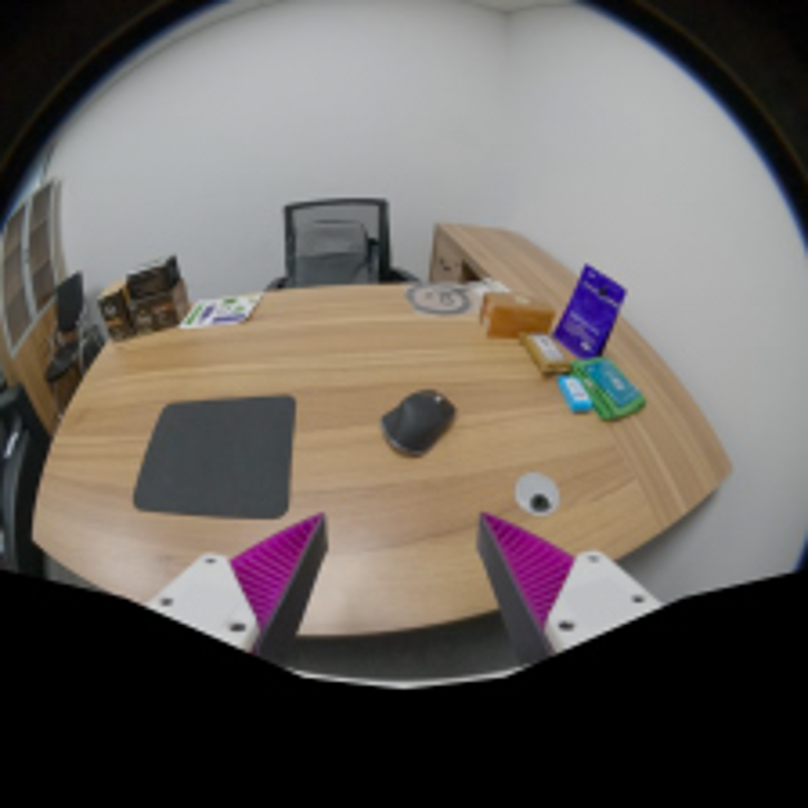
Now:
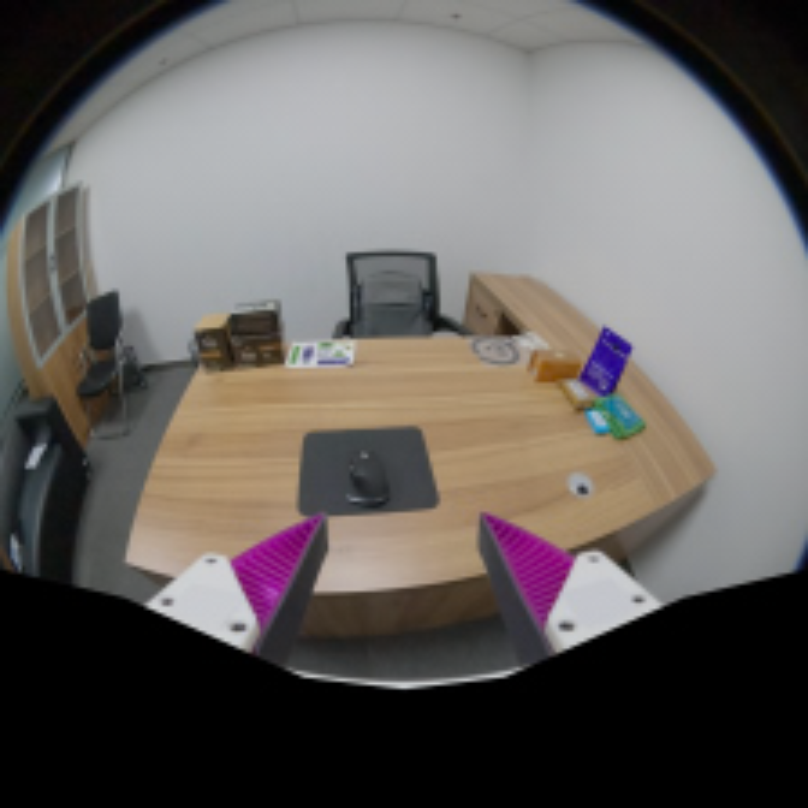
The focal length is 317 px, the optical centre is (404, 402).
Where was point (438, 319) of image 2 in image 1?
[389, 272]
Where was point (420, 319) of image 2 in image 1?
[364, 271]
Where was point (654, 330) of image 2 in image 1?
[654, 284]
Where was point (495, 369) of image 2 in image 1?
[434, 320]
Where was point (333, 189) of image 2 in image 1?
[287, 145]
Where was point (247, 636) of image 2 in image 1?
on the gripper
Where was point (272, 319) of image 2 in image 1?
[162, 276]
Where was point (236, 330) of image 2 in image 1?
[133, 292]
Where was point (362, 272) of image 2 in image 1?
[299, 223]
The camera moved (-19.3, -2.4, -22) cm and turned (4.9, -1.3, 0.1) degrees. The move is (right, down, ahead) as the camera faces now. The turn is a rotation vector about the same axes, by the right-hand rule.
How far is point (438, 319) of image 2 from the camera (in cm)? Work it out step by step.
Match in image 1: (389, 272)
Lens distortion: small
Without the rotation = (389, 272) rotated by (-4.9, 1.3, -0.1) degrees = (396, 303)
Disparity in x = 396 − 438 = -42 px
Pixels from centre = 396 − 404 = -8 px
Depth = (focal length × move right − pixels from centre × move ahead) ÷ disparity = (317 × (-19.3) − (-8) × (-22)) ÷ (-42) = (-6118.1 − 176) ÷ (-42) = -6294.1 ÷ (-42) = 149.9 cm
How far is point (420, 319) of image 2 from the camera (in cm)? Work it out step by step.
Match in image 1: (364, 271)
Lens distortion: too large to triangulate
Depth ≈ 135.9 cm
